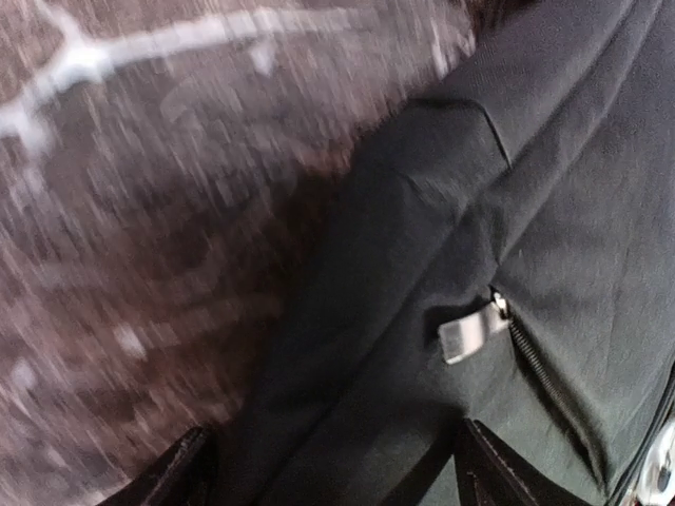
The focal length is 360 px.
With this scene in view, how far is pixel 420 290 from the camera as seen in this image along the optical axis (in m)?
0.100

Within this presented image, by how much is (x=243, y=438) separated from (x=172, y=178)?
0.075m

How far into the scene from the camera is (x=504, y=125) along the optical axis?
0.347ft

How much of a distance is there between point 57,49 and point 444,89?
0.411ft

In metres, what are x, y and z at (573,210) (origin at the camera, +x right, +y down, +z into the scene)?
(0.110, -0.020, 0.137)

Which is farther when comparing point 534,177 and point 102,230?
point 534,177

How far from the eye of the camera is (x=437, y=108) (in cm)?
10.5

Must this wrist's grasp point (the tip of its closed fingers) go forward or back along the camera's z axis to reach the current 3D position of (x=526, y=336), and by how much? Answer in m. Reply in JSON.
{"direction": "forward", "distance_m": 0.034}

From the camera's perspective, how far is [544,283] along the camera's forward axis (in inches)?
5.12

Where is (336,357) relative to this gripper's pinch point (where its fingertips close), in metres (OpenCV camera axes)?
(0.000, -0.026, 0.001)

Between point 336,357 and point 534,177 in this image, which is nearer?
point 336,357

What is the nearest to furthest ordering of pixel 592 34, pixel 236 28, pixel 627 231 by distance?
1. pixel 236 28
2. pixel 592 34
3. pixel 627 231

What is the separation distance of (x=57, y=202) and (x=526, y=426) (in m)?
0.194

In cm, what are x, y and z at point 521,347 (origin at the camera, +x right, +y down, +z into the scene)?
(7.8, 3.8, 12.9)

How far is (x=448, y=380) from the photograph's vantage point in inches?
4.03

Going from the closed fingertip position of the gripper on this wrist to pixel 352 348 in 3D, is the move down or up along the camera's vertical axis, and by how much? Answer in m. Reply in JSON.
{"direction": "up", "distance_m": 0.029}

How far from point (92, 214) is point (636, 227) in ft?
0.808

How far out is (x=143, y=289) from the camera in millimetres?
91

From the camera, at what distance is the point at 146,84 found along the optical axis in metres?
0.089

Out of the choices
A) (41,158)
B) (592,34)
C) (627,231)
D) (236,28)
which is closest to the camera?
(41,158)

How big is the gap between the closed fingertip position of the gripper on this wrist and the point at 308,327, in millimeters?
36

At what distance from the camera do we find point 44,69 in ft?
0.246

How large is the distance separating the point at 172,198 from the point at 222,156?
0.062 feet

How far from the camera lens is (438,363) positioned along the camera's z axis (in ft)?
0.332

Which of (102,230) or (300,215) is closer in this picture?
(102,230)

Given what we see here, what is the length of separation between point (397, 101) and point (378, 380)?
96 millimetres

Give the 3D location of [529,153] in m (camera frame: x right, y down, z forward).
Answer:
(0.076, -0.038, 0.118)
